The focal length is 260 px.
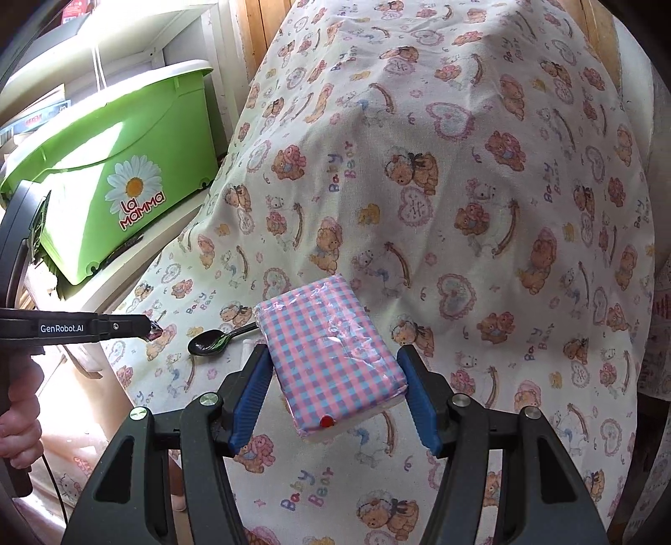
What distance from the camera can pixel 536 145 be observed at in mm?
124

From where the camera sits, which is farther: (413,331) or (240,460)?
(413,331)

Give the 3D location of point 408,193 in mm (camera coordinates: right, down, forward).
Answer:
(50, -62, 165)

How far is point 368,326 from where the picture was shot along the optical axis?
0.117 metres

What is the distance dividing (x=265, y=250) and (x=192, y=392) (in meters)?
0.152

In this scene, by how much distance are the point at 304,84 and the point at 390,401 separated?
0.987 feet

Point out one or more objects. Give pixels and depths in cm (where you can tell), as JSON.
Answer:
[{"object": "tub", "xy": [122, 168]}, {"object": "small scrap", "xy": [154, 329], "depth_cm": 18.0}, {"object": "checked pack", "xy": [329, 352], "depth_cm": 10.9}, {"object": "cloth", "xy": [482, 176], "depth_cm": 13.4}]

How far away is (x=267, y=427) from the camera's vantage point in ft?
0.511

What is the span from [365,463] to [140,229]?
0.500 meters

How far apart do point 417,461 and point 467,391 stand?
0.201ft

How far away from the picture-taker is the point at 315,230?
0.690ft

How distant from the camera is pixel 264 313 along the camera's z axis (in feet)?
0.416

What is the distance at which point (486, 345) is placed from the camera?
176 millimetres

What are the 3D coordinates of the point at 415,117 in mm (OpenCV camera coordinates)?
(53, -109, 139)

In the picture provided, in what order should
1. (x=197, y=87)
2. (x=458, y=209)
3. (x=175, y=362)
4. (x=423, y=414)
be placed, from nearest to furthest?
(x=423, y=414) < (x=458, y=209) < (x=175, y=362) < (x=197, y=87)

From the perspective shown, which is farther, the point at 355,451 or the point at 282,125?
the point at 282,125

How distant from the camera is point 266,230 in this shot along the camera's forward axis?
9.42 inches

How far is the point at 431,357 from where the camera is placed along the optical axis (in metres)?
0.171
